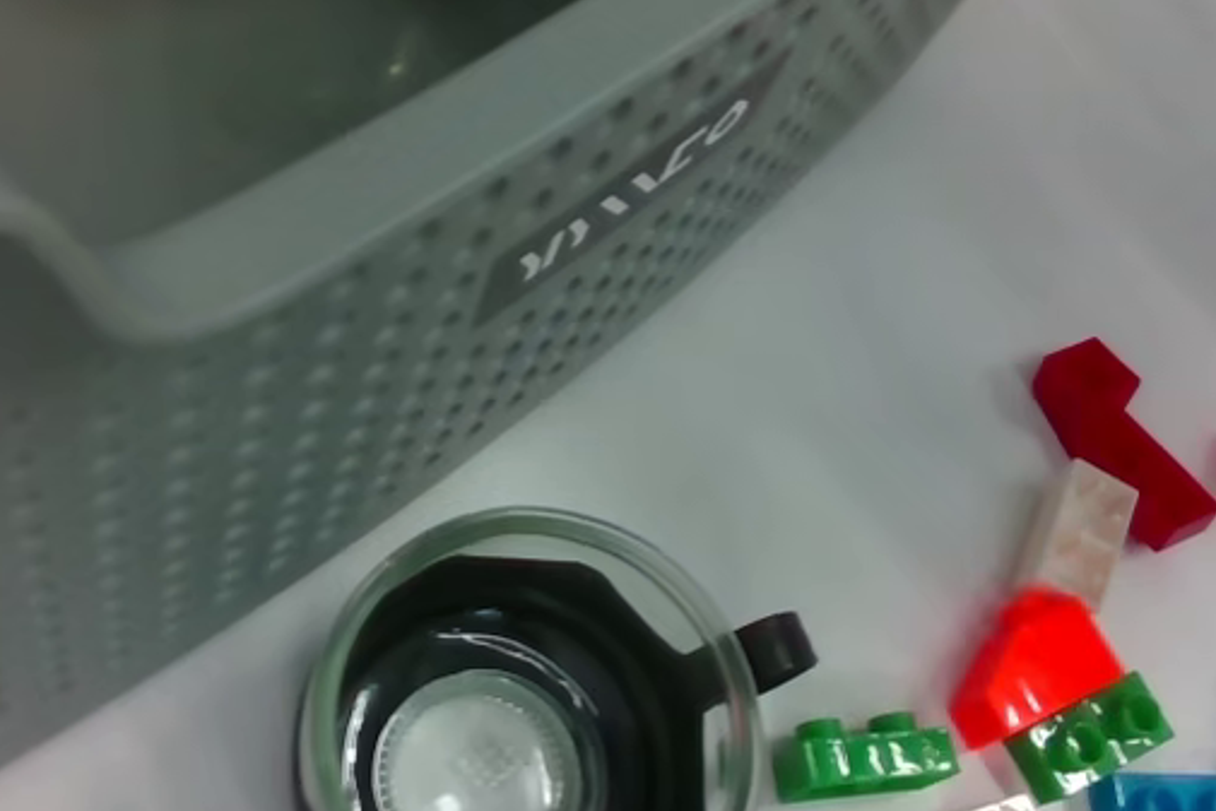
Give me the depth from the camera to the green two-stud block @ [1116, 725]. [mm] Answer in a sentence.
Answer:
Looking through the camera, the green two-stud block @ [1116, 725] is about 301 millimetres away.
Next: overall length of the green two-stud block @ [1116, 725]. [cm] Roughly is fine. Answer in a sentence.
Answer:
The length of the green two-stud block @ [1116, 725] is about 3 centimetres.
